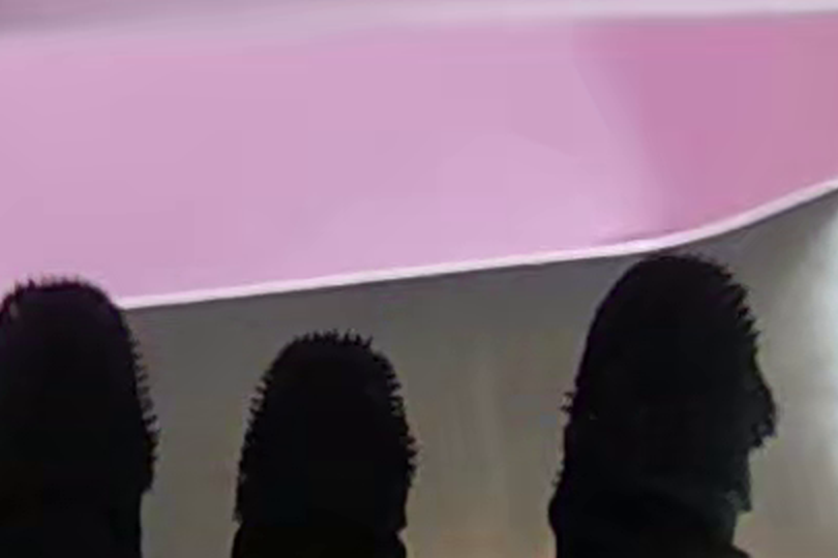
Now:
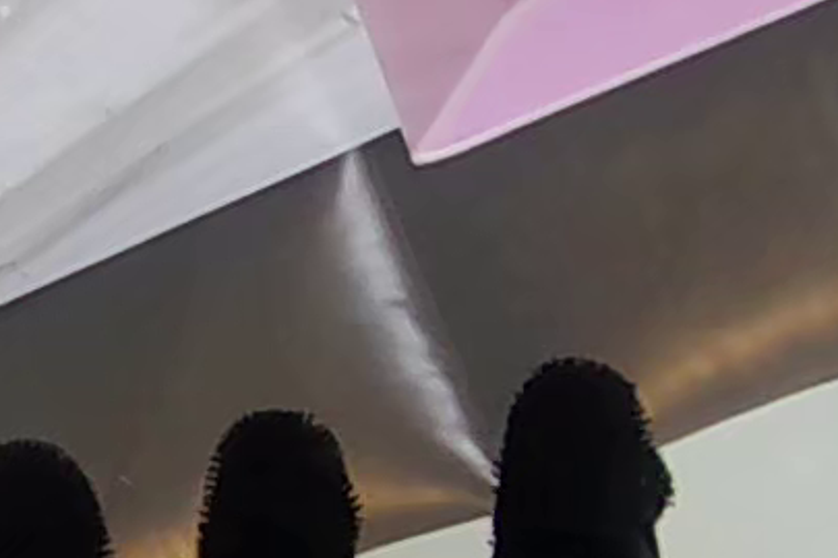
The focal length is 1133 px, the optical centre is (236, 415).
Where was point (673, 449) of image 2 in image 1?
out of view
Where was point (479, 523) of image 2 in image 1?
out of view
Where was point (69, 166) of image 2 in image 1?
out of view
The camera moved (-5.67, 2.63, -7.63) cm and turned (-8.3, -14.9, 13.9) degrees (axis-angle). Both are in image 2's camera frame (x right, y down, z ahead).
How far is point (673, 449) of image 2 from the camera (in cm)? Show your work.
In image 1: out of view, so can't triangulate
Estimated depth ~ 50.3 cm
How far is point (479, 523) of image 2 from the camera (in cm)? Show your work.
In image 1: out of view, so can't triangulate
Estimated depth ~ 51.2 cm
